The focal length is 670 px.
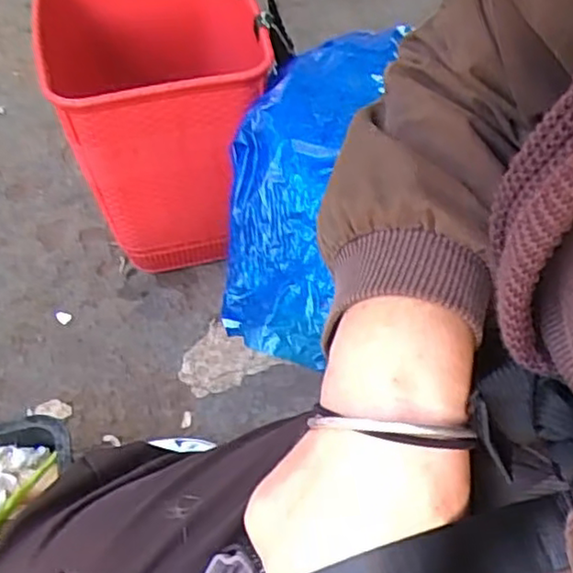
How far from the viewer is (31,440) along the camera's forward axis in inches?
29.29

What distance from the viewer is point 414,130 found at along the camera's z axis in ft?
0.98

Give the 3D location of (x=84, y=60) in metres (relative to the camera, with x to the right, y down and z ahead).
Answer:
(-0.313, -0.351, 1.038)

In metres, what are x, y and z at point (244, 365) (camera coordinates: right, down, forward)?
(-0.057, 0.108, 0.924)

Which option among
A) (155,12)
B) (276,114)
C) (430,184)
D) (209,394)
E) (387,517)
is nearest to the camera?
(387,517)

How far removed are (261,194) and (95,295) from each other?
408 mm

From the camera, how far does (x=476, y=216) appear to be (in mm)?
267

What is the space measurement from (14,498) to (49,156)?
719 mm

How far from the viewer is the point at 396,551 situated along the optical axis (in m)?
0.23

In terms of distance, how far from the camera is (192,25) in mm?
1010

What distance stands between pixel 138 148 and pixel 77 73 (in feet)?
1.04

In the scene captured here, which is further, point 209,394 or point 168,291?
point 168,291

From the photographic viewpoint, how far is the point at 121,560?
356mm

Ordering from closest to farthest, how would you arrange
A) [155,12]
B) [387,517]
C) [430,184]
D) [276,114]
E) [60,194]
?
[387,517] → [430,184] → [276,114] → [155,12] → [60,194]

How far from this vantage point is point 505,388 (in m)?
0.25

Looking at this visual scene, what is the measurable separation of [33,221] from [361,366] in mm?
972

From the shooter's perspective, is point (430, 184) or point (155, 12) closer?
point (430, 184)

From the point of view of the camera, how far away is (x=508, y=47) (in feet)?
0.85

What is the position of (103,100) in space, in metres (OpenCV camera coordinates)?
(-0.203, -0.206, 0.742)

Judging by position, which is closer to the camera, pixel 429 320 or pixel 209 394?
pixel 429 320

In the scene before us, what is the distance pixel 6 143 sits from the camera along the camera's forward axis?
1225mm

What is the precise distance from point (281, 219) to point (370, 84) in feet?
0.63

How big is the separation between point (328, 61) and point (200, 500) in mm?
565
